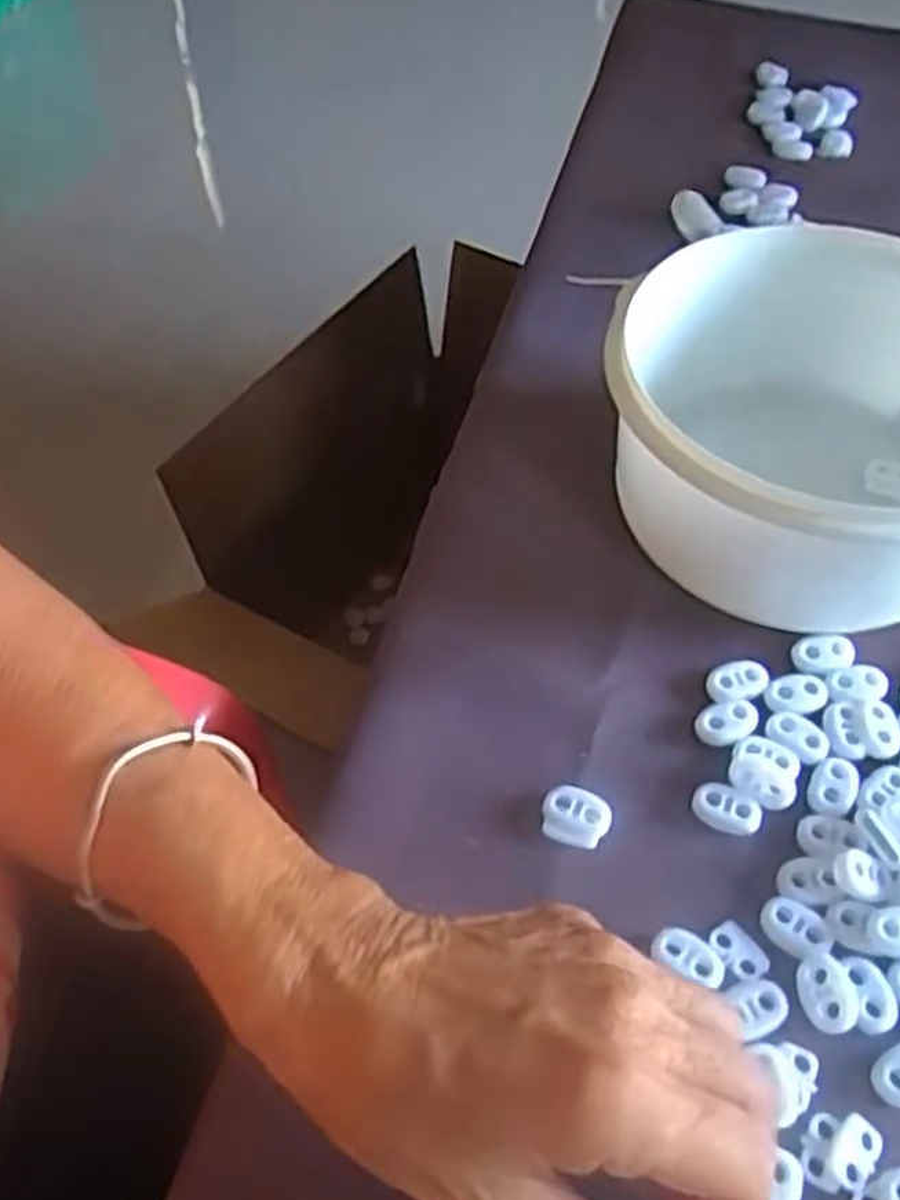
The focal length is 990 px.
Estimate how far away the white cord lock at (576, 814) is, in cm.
32.5
